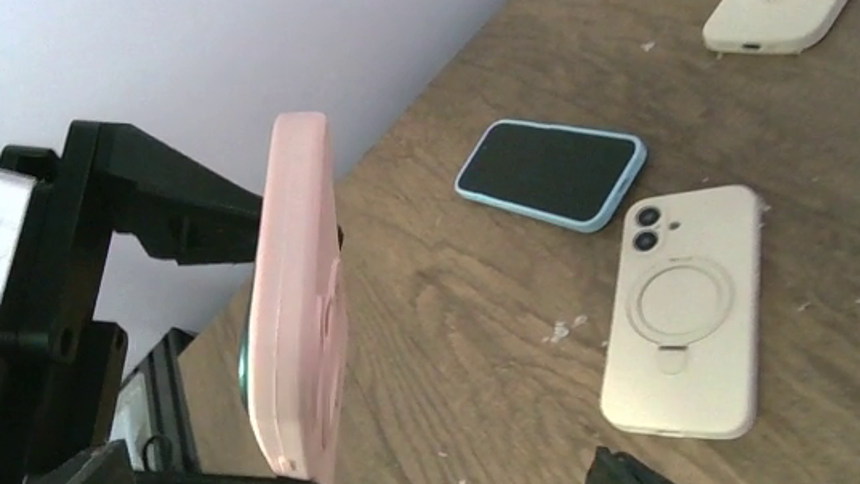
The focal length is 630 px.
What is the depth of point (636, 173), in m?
0.432
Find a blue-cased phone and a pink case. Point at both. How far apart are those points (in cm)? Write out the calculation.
Blue-cased phone: at (550, 173), depth ≈ 47.0 cm
Pink case: at (301, 313), depth ≈ 12.4 cm
Offset across the image ≈ 17.2 cm
Depth offset = 47.0 - 12.4 = 34.6 cm
Straight-line distance = √(offset across the image² + depth offset²) = √(17.2² + 34.6²) = 38.6 cm
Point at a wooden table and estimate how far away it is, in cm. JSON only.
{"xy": [494, 409], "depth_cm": 41.3}
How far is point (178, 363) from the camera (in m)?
0.726
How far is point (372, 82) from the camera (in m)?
0.723
